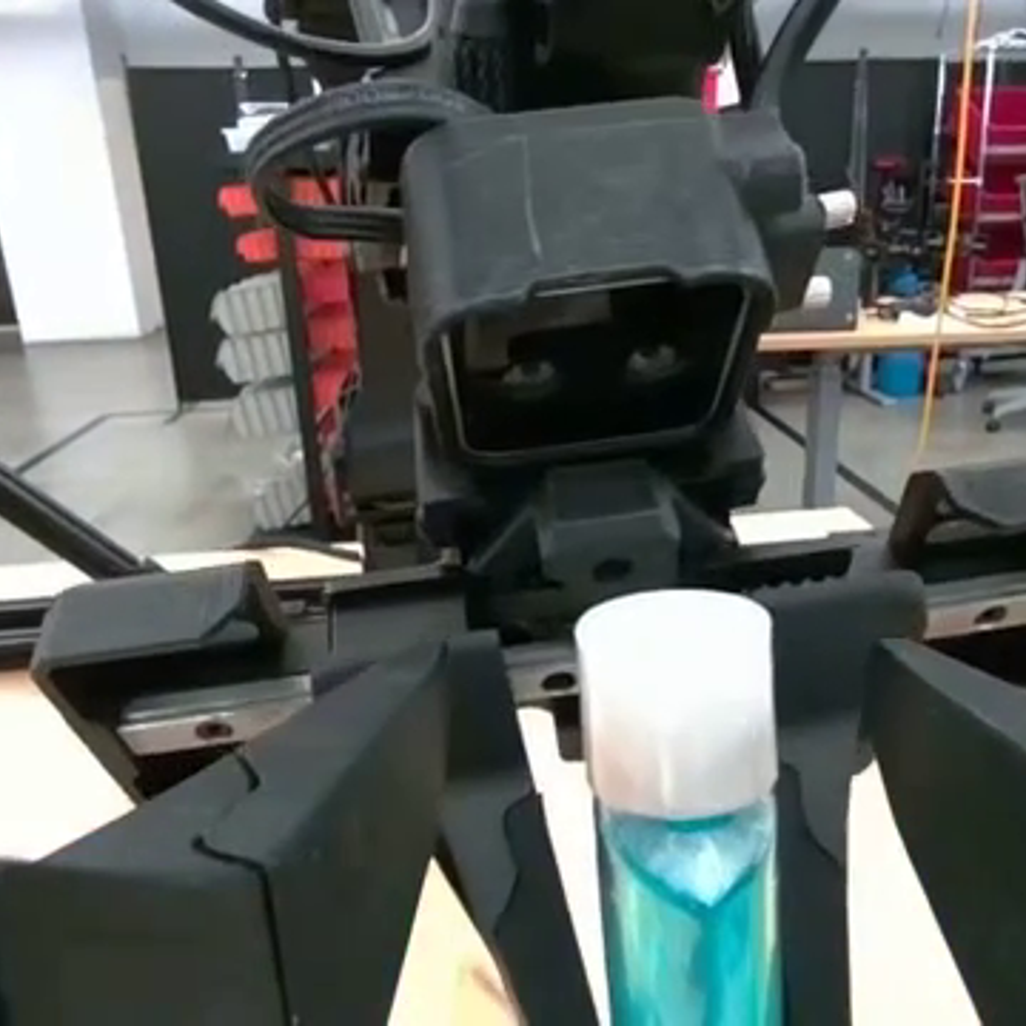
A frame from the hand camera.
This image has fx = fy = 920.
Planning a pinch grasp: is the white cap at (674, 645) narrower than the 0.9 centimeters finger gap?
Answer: No.
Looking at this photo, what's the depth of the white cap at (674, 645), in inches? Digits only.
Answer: 4.0
